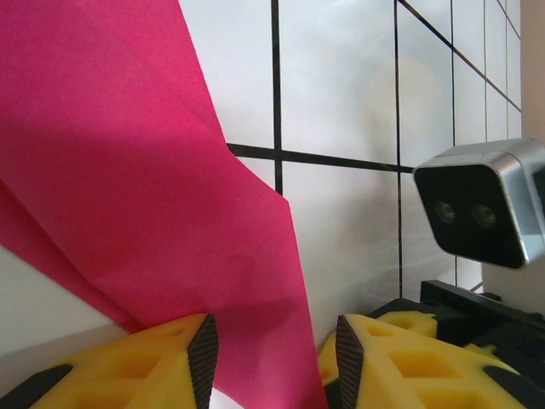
Prompt: Depth of the creased magenta-pink paper plane at column 122, row 172 from the viewer? Answer in meters. Return JSON.
Response: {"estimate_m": 0.08}

Prompt: do i go right to grab the creased magenta-pink paper plane at column 122, row 172? Return JSON.
Response: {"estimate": false}

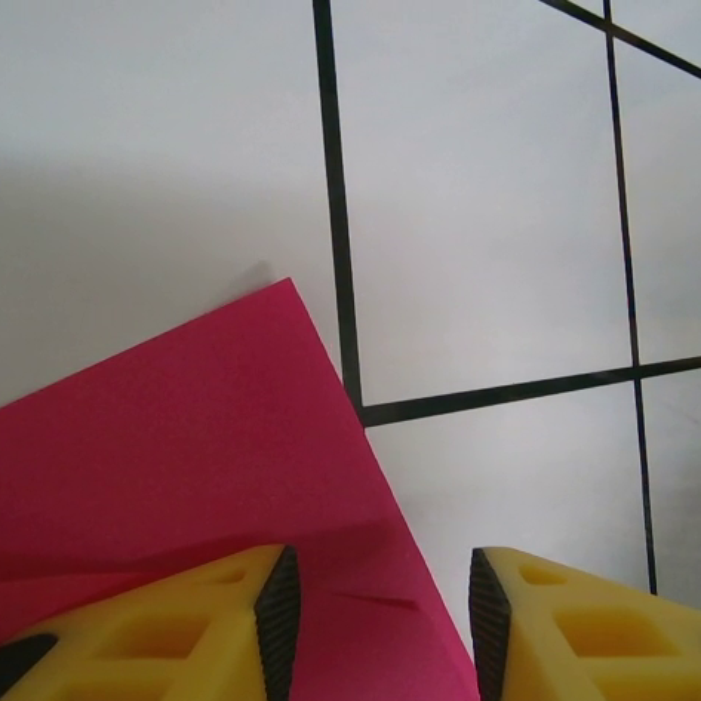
Prompt: Depth of the paper at column 211, row 440 from the viewer? Answer in meters. Return JSON.
Response: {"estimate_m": 0.09}

Prompt: do i go right to grab the paper at column 211, row 440? Return JSON.
Response: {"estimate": false}

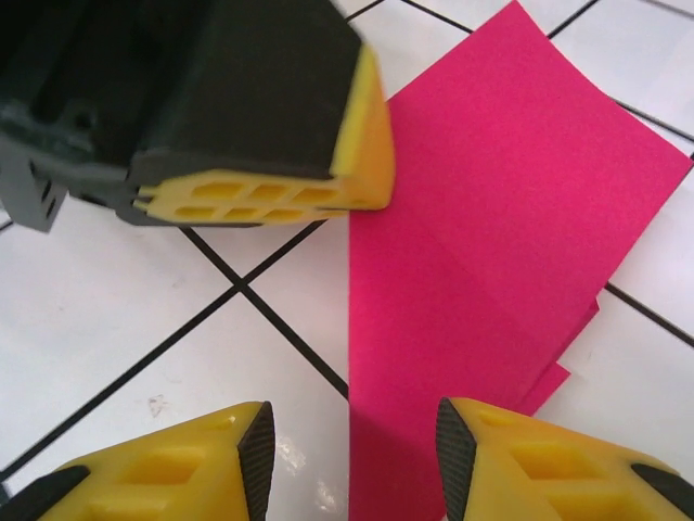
Prompt: Depth of the paper at column 531, row 183 from the viewer? Answer in meters. Return JSON.
Response: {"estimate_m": 0.16}

Prompt: do i go right to grab the paper at column 531, row 183? Return JSON.
Response: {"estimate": true}

